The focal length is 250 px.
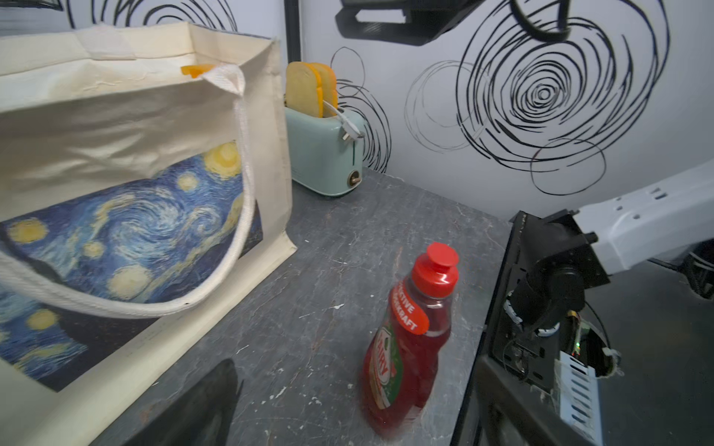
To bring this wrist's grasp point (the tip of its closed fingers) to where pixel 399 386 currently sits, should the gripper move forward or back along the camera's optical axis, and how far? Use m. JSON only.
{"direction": "forward", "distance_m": 0.106}

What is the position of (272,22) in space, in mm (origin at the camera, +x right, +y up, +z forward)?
(-229, 526, 690)

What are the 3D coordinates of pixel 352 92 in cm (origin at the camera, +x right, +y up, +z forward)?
(-0.6, 36.3, 72.7)

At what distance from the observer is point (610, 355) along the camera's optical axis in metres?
0.334

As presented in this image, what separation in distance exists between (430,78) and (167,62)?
0.519 m

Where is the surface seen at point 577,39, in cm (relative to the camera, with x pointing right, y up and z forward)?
(38.6, 30.2, 43.1)

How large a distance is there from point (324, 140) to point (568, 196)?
0.529 m

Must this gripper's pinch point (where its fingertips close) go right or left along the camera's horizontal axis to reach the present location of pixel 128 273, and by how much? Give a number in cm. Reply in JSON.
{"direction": "left", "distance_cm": 20.0}

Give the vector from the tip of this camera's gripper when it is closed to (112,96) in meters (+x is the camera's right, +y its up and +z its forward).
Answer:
(-0.155, 0.128, 0.064)

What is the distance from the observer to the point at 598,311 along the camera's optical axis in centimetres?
39.4

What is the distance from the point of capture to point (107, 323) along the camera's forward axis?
217mm

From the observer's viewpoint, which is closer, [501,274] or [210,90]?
[210,90]

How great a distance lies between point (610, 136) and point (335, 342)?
59.6 centimetres

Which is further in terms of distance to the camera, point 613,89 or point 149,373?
point 613,89

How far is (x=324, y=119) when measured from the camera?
0.503m

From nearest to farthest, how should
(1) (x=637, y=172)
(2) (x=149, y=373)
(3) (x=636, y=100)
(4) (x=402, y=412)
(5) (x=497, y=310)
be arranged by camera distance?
(4) (x=402, y=412) → (2) (x=149, y=373) → (5) (x=497, y=310) → (3) (x=636, y=100) → (1) (x=637, y=172)

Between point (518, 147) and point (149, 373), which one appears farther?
point (518, 147)

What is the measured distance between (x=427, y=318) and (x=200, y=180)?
25.8 cm

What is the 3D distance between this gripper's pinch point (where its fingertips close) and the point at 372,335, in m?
0.265

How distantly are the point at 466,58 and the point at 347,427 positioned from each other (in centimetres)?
64.7

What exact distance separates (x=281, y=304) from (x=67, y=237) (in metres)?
0.233

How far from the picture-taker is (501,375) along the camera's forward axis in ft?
0.262

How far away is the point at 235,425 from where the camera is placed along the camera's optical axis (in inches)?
10.09

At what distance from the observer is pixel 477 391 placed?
92mm

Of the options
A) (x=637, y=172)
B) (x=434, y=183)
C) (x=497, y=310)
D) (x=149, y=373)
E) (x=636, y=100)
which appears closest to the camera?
(x=149, y=373)

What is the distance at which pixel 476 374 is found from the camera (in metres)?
0.092

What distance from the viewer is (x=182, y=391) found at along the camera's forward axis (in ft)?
0.902
